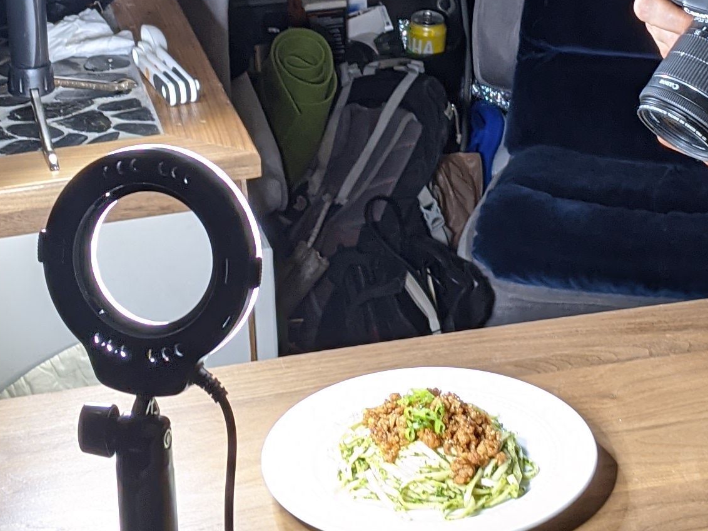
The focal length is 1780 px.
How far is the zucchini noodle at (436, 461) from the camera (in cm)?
134.5
